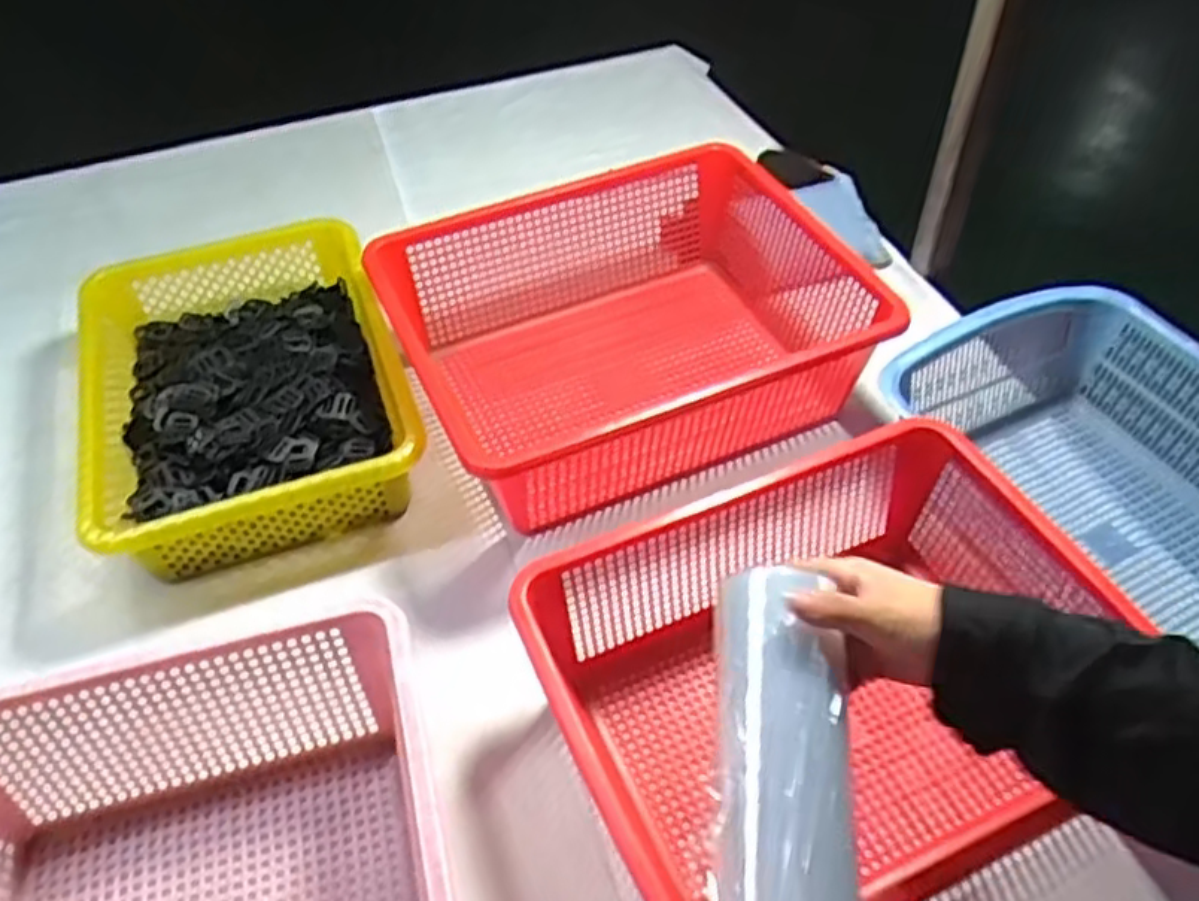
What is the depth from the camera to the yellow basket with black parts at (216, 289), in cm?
83.2
